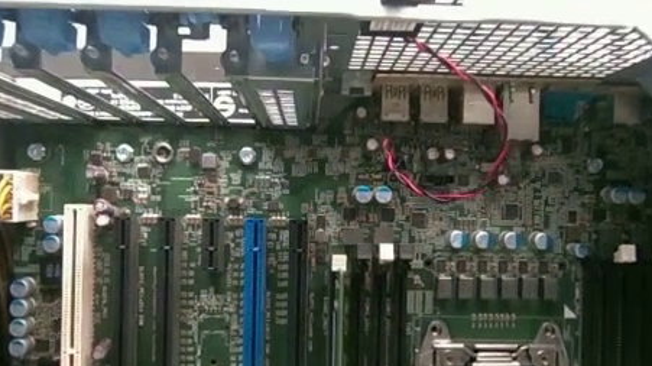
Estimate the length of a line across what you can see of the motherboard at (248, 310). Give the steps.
Actual span ≈ 27.5 cm
Edges: (12, 329), (581, 285)
Apparent span = √((581 − 12)² + (329 − 285)²) = 571 px
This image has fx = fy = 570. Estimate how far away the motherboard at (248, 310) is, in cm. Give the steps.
Distance from the camera = focal length × actual span / apparent span = 570 × 27.5 / 571 = 27.5 cm
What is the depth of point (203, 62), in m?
0.171
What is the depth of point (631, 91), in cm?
26.0
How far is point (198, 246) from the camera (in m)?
0.276
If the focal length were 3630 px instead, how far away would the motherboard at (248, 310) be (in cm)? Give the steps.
Distance from the camera = focal length × actual span / apparent span = 3630 × 27.5 / 571 = 174.8 cm
